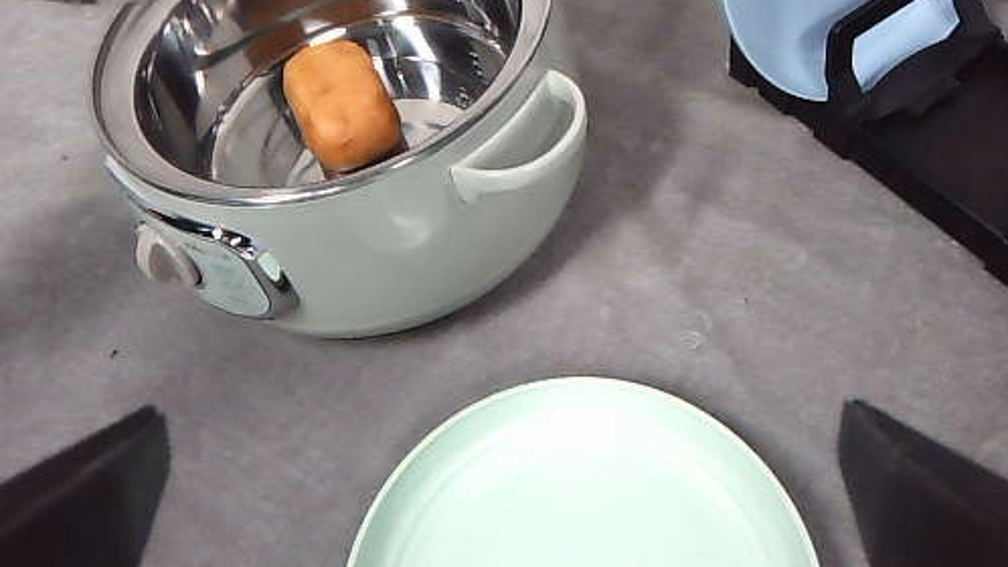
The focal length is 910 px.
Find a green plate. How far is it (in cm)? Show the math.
Location: (581, 541)
Edge pixels: (355, 540), (810, 540)
Size in the image = 810 − 355 = 455 px
Actual size ≈ 19.4 cm
Depth = focal length × actual size / size in the image = 910 × 19.4 / 455 = 38.8 cm
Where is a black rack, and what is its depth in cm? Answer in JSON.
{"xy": [974, 120], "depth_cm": 50.6}
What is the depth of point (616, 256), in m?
0.504
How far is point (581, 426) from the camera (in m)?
0.433
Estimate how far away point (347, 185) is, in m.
0.388
